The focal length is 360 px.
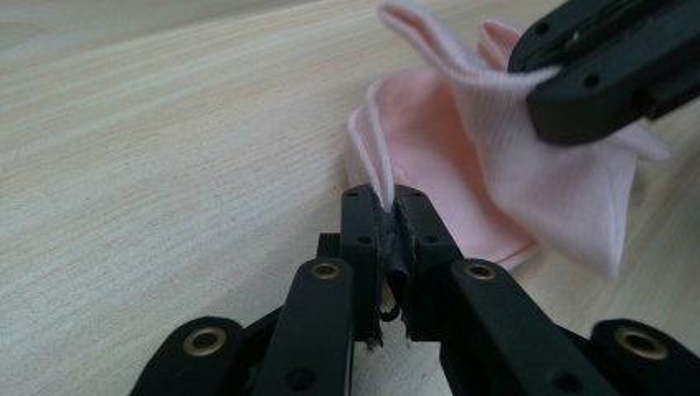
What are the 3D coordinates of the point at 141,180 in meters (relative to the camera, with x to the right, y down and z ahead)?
(-0.063, -0.005, 0.107)

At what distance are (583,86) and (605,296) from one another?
0.094 metres

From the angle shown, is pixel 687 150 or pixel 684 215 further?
pixel 687 150

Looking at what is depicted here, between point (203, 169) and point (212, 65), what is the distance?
0.157ft

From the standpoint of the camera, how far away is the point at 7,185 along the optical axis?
9.6cm

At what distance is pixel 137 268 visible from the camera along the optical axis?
94 mm

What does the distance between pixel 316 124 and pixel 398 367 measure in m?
0.087

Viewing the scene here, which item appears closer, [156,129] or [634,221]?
[156,129]

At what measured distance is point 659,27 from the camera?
0.224 ft

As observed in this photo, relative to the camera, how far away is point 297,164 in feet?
0.408

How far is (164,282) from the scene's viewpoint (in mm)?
94

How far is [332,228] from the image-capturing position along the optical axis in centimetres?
11.6

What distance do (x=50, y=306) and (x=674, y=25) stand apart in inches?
5.75

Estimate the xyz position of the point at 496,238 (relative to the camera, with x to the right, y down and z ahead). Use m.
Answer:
(0.048, 0.013, 0.117)

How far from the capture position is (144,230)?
10.0 cm

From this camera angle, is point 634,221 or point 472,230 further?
point 634,221

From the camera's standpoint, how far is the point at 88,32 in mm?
129
